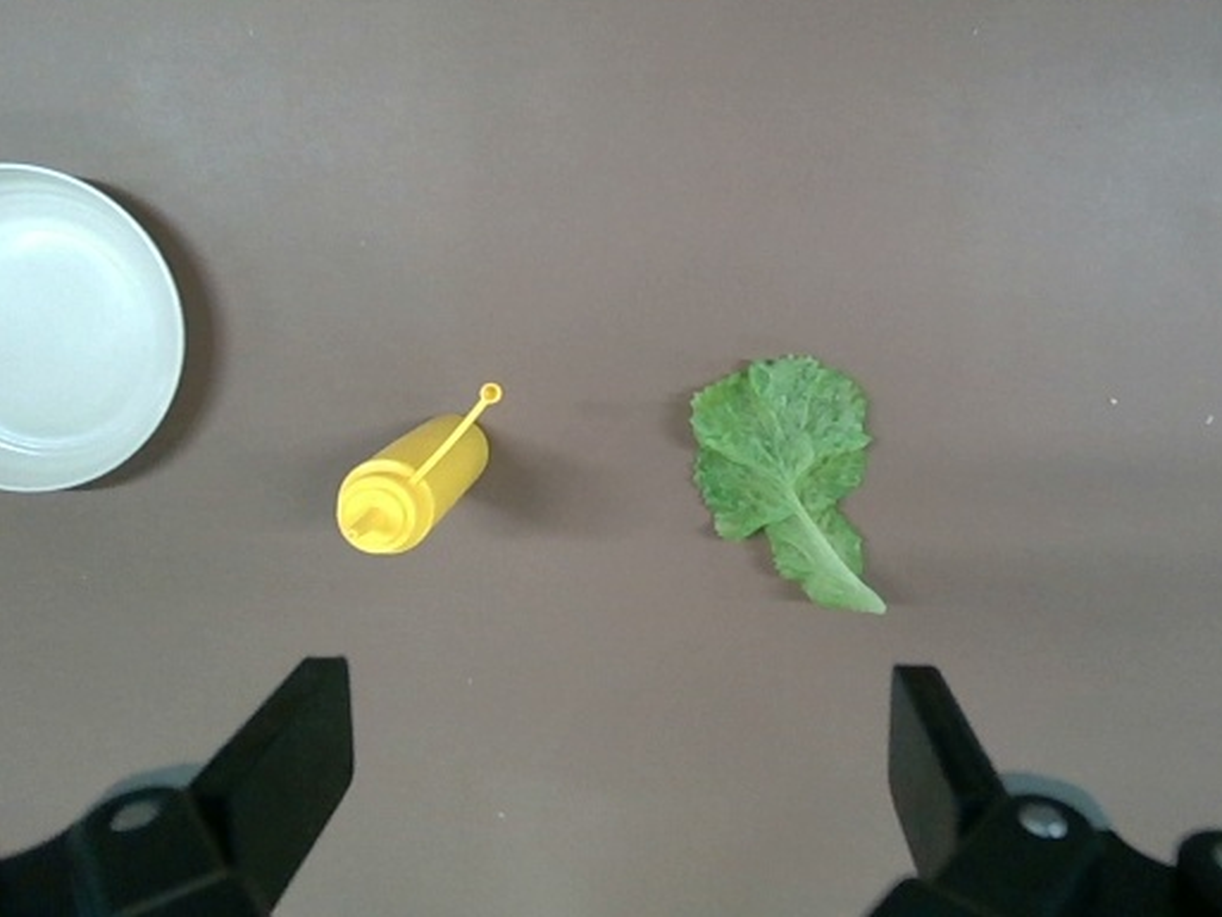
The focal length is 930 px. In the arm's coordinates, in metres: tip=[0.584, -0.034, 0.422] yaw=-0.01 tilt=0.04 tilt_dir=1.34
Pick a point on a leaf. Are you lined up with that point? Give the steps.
Leaf: at (782, 434)
Going straight down, the gripper lands at: (661, 390)
Error right in the image ≈ 0.074 m
Error up in the image ≈ -0.026 m
Image right, in the arm's axes = (cos(yaw), sin(yaw)) = (cos(-0.01), sin(-0.01)) = (1.000, -0.010)
Image up, in the arm's axes = (-sin(yaw), cos(yaw)) = (0.010, 1.000)
Move = error right × image right + error up × image up = 0.074 × (1.000, -0.010) + (-0.026) × (0.010, 1.000) = (0.074, -0.027) m
Target = tip + move = (0.584, -0.034) + (0.074, -0.027) = (0.658, -0.061) m
Distance to move = √(0.074² + (-0.027)²) = 0.079 m
Lined up (within 0.02 m)? 0.079 ≥ 0.02, so no
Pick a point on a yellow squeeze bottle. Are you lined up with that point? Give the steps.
Yellow squeeze bottle: at (394, 494)
Going straight down, the gripper lands at: (661, 390)
Error right in the image ≈ -0.125 m
Error up in the image ≈ -0.029 m
Image right, in the arm's axes = (cos(yaw), sin(yaw)) = (cos(-0.01), sin(-0.01)) = (1.000, -0.010)
Image up, in the arm's axes = (-sin(yaw), cos(yaw)) = (0.010, 1.000)
Move = error right × image right + error up × image up = -0.125 × (1.000, -0.010) + (-0.029) × (0.010, 1.000) = (-0.125, -0.028) m
Target = tip + move = (0.584, -0.034) + (-0.125, -0.028) = (0.459, -0.062) m
Distance to move = √((-0.125)² + (-0.028)²) = 0.128 m
Lined up (within 0.02 m)? 0.128 ≥ 0.02, so no
